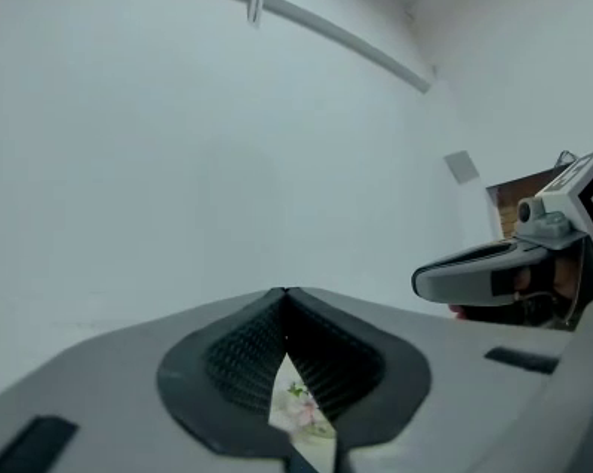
What distance is the spot at pixel (131, 310) from the camera at, in m? 0.41 m
What is the distance between the spot at pixel (486, 158) and the spot at pixel (300, 174), measured point to point, in m? 1.27 m
please estimate depth for the spot at pixel (125, 165)
(Unit: m) 0.40 m
What distance separates the spot at pixel (267, 104) from the spot at pixel (480, 229), in m? 1.38 m
